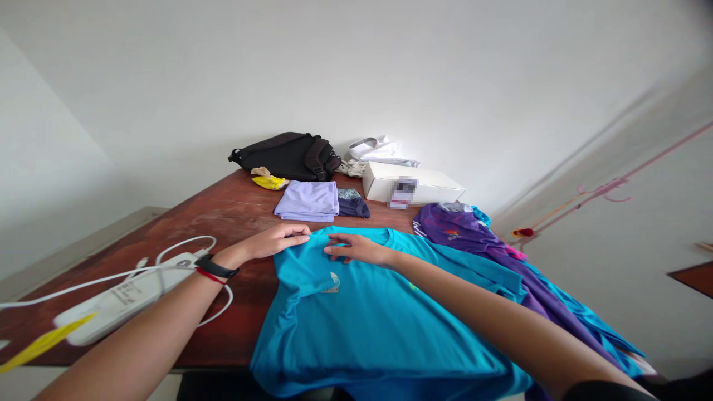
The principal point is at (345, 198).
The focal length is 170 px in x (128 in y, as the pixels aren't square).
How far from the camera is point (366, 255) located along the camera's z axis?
312 millimetres

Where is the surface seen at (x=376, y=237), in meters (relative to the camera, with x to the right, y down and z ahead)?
(0.086, 0.142, 0.470)

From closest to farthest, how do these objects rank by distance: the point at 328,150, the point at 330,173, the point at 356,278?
the point at 356,278 → the point at 330,173 → the point at 328,150

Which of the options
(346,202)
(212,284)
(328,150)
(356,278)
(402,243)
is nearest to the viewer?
(212,284)

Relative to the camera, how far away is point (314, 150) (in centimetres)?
77.6

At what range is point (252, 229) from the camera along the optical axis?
443 mm

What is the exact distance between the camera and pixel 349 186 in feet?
2.565

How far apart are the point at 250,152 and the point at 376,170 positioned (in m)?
0.511

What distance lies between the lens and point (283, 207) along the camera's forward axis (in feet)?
1.656

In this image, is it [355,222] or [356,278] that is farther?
[355,222]

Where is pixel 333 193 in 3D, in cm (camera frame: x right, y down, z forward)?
(-4.1, -2.1, 61.9)

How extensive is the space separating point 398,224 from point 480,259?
0.219m

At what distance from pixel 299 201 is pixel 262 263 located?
236mm

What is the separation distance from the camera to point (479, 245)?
0.452 m

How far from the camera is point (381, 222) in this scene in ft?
1.761

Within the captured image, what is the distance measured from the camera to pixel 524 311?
0.771ft

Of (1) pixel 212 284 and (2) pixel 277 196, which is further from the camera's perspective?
(2) pixel 277 196

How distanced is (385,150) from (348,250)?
0.761 meters

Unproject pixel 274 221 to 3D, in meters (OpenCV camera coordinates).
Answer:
(-0.196, 0.086, 0.478)

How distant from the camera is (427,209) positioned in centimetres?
61.2

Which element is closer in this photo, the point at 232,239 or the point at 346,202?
the point at 232,239

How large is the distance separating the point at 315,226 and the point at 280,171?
1.125 feet

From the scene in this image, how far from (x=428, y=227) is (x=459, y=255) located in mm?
133
